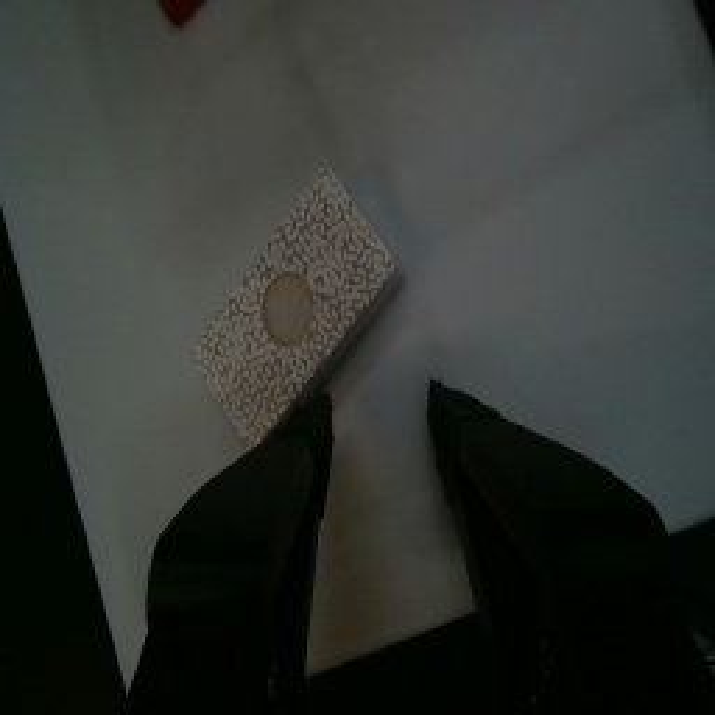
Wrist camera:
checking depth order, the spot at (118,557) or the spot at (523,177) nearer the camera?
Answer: The spot at (523,177)
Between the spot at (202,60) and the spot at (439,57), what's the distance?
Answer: About 9.3 centimetres
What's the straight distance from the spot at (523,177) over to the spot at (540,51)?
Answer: About 3.2 centimetres
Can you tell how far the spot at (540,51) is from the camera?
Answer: About 14.2 centimetres
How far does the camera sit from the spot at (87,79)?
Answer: About 18.4 centimetres
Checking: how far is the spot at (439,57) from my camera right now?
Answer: About 14.9 centimetres
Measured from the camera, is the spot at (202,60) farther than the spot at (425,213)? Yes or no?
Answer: Yes
